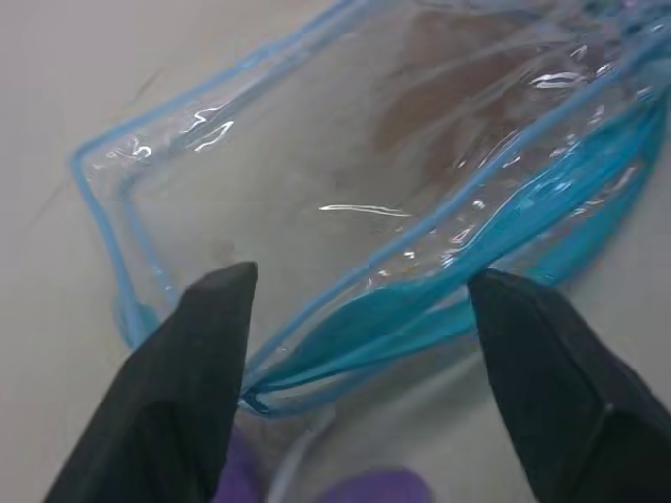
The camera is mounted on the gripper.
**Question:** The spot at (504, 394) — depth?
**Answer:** ~8.0 cm

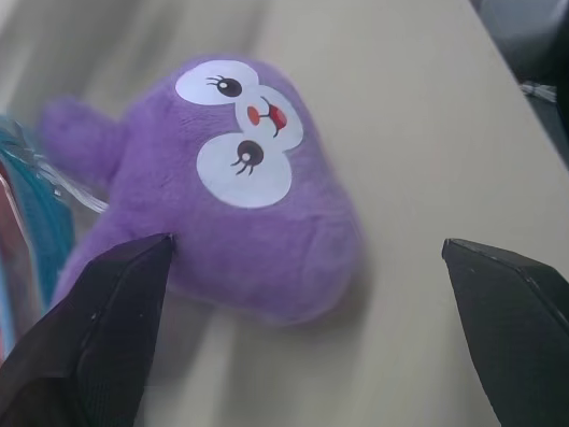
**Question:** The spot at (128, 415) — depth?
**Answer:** ~7.1 cm

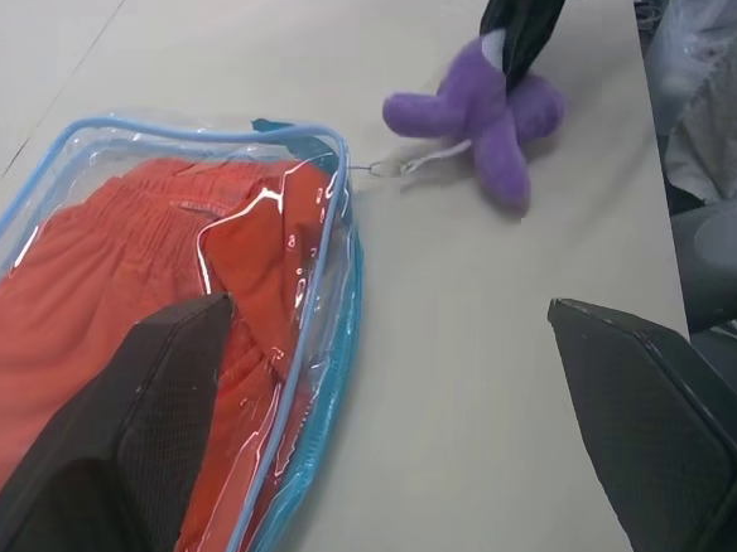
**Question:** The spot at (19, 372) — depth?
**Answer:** ~20.7 cm

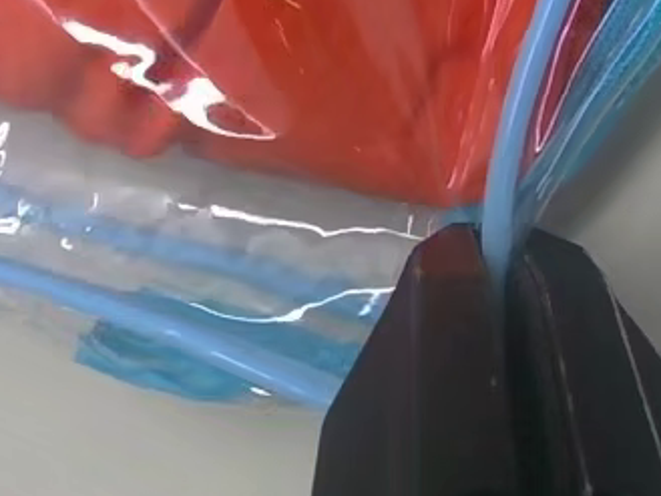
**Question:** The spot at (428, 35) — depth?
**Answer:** ~9.6 cm

